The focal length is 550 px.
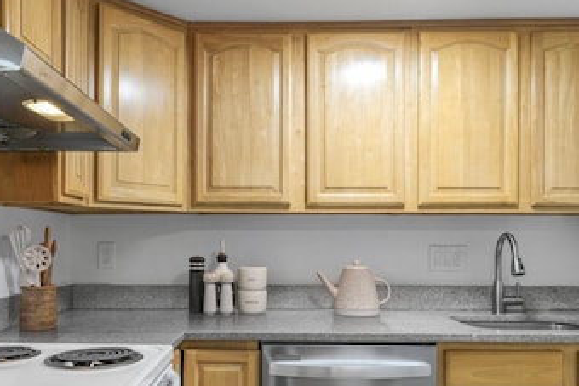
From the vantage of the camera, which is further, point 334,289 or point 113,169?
point 334,289

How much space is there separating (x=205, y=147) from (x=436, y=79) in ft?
3.32

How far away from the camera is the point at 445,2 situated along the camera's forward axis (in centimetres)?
223

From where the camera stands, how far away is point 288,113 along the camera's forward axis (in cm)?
236

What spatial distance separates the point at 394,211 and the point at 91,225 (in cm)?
140

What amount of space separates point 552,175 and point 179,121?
61.5 inches

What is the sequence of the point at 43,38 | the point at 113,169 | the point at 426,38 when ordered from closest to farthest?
the point at 43,38 < the point at 113,169 < the point at 426,38

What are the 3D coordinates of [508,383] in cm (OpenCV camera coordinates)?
(78, 68, 196)

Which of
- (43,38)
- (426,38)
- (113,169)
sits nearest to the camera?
(43,38)

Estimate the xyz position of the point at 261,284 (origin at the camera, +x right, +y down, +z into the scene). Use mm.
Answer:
(-127, 409, 2383)

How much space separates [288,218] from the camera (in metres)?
2.60

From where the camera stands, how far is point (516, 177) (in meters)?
2.36

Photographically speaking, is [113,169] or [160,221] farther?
[160,221]

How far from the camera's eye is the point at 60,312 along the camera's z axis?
2340 millimetres

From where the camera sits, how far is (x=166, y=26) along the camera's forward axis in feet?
7.51

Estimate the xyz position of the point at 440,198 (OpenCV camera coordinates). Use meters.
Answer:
(0.62, 0.03, 2.35)

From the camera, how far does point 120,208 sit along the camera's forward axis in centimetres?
207

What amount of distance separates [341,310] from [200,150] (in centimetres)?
92

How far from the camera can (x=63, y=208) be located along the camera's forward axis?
6.81 ft

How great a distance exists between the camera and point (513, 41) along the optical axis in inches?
94.9

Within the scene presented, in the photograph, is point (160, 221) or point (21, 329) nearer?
point (21, 329)

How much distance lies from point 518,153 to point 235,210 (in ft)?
3.94

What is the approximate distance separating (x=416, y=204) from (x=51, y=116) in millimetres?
1532
